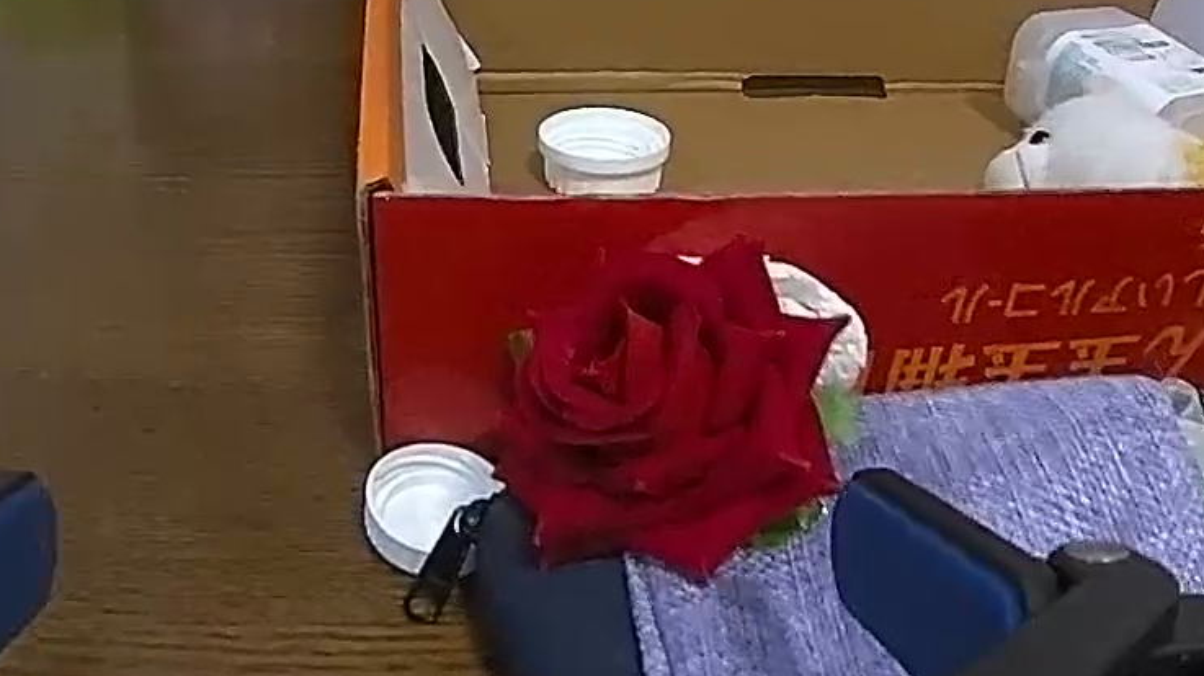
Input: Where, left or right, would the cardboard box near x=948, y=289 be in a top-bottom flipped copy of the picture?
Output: right
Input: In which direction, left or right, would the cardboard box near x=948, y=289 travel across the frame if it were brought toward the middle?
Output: left
